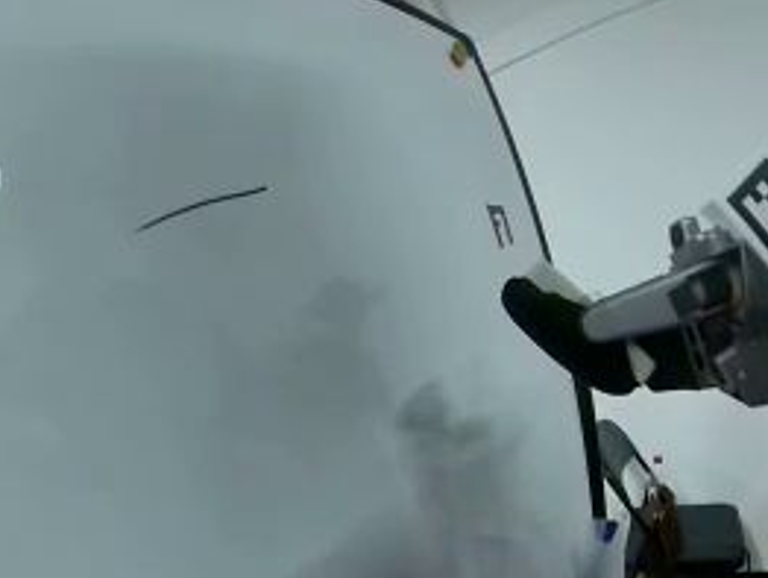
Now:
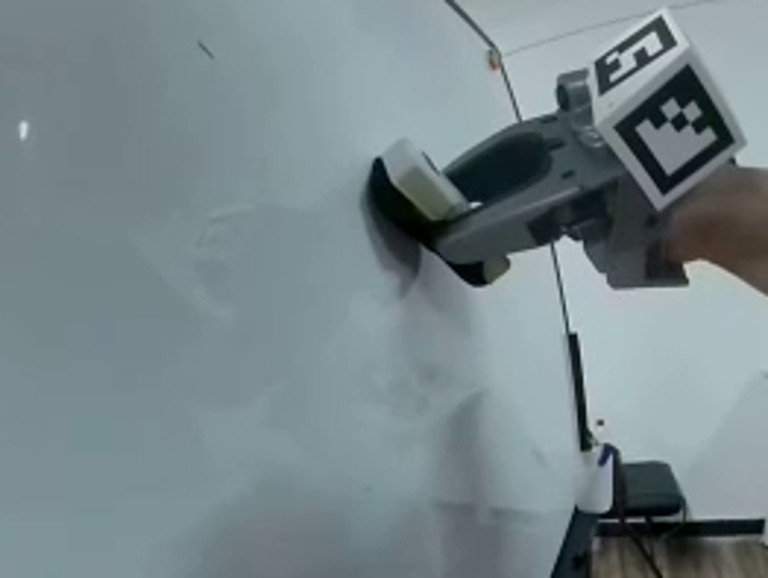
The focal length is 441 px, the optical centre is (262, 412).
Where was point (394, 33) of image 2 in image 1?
[223, 56]
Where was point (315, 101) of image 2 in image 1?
[8, 198]
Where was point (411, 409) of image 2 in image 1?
[151, 541]
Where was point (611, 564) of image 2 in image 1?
out of view
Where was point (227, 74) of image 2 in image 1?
out of view
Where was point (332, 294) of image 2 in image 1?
out of view
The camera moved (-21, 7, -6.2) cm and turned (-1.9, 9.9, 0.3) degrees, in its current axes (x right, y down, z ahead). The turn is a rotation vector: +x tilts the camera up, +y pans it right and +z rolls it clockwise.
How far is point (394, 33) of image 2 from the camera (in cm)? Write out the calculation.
Match in image 1: (223, 56)
Lens distortion: too large to triangulate
Depth by eye: about 34.1 cm
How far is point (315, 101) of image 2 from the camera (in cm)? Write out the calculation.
Match in image 1: (8, 198)
Lens distortion: too large to triangulate
Depth by eye: about 24.4 cm
